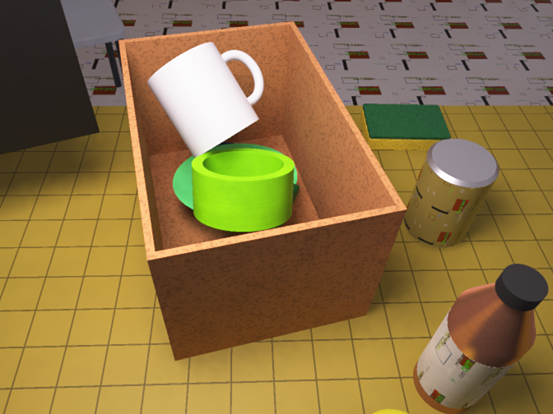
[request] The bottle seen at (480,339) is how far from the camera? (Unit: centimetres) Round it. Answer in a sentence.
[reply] Seen from the camera, the bottle seen at (480,339) lies at a depth of 35 centimeters.
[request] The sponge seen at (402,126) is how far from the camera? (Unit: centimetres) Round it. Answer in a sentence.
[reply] Seen from the camera, the sponge seen at (402,126) lies at a depth of 67 centimeters.
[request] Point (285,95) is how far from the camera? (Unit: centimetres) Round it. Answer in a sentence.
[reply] Seen from the camera, point (285,95) lies at a depth of 63 centimeters.
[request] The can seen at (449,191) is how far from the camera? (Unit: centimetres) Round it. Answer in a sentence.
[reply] Seen from the camera, the can seen at (449,191) lies at a depth of 50 centimeters.
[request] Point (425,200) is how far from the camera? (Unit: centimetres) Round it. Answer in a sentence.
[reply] Seen from the camera, point (425,200) lies at a depth of 53 centimeters.
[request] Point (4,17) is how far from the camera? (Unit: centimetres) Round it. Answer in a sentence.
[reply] Seen from the camera, point (4,17) lies at a depth of 39 centimeters.
